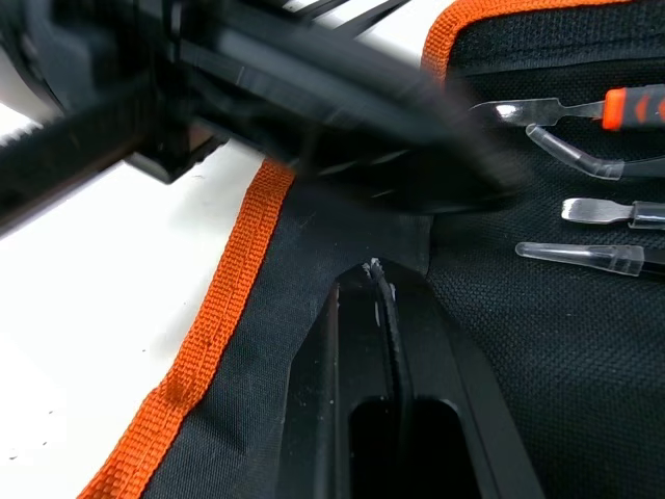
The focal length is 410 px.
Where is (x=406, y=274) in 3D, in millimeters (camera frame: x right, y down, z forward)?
(15, 6, 85)

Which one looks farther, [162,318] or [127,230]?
[127,230]

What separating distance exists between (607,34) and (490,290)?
70mm

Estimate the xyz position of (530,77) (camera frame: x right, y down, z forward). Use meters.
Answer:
(0.054, -0.046, 0.110)

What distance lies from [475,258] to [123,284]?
102 millimetres

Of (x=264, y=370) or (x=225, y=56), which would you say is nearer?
(x=225, y=56)

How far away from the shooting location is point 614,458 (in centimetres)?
7.0

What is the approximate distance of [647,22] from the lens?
0.096 metres

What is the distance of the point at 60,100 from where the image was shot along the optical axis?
0.083 metres

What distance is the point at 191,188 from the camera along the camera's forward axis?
0.485ft

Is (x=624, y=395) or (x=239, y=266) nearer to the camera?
(x=624, y=395)

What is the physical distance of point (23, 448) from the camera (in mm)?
94

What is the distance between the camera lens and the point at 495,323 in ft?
0.287

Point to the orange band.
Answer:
(223,312)

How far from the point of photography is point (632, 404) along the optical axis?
0.073 meters

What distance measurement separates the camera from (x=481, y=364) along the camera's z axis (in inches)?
2.47

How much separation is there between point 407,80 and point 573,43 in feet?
0.209

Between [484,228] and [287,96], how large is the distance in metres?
0.059
